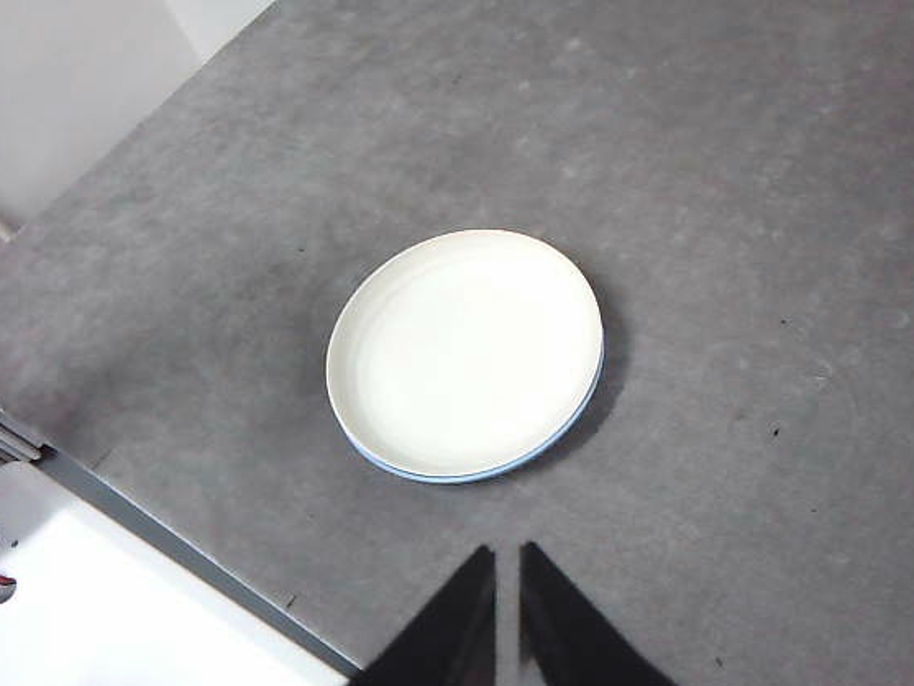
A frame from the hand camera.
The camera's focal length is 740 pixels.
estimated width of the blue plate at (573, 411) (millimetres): 202
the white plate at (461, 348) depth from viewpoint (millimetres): 549
